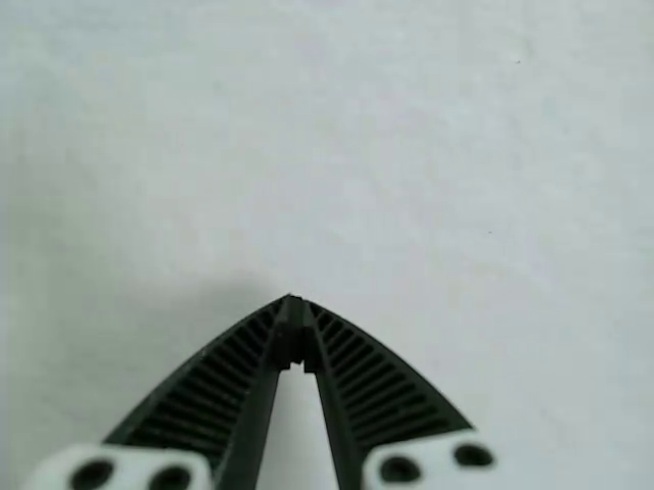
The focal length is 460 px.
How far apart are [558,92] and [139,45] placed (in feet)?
0.477

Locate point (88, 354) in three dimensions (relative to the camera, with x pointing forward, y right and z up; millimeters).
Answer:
(147, -75, -35)

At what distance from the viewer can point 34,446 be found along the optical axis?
141 millimetres

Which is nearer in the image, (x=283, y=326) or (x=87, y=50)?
(x=283, y=326)

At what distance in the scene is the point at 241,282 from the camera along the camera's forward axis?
0.147m

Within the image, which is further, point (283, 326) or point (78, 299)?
point (78, 299)

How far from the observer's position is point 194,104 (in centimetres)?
16.1

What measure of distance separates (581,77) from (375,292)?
0.336 ft

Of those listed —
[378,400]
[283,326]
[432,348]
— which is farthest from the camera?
[432,348]

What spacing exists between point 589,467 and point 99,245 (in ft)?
0.549

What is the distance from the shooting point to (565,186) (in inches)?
6.07

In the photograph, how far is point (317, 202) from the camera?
15.1 centimetres

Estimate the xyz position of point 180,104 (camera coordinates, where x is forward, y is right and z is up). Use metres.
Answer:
(0.161, -0.051, 0.049)

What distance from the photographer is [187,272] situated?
5.82 inches

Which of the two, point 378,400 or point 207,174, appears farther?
point 207,174

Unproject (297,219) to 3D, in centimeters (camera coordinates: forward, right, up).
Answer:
(15.1, -0.9, 0.8)

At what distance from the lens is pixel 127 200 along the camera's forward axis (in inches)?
5.99

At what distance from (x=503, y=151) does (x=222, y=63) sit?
100 mm

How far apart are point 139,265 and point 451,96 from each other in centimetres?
11.7

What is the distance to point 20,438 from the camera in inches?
5.59

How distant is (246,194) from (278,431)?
76 mm

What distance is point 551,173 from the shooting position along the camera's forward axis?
6.05 inches

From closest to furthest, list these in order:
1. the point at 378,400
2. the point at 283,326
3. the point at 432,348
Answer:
the point at 378,400 → the point at 283,326 → the point at 432,348
